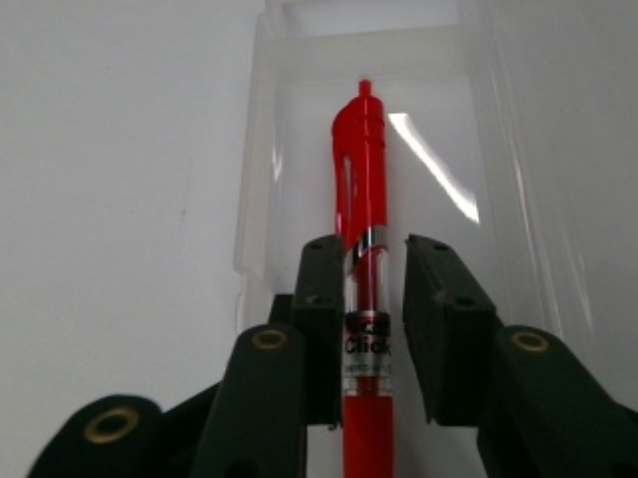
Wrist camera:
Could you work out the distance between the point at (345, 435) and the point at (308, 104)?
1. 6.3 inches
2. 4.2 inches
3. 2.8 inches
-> 2
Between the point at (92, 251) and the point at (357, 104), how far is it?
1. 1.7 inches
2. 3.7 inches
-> 2
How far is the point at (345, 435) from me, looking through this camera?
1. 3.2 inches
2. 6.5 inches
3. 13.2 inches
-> 1
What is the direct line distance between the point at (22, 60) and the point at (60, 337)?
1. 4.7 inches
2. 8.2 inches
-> 1
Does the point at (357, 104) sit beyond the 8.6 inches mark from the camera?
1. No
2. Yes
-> 1
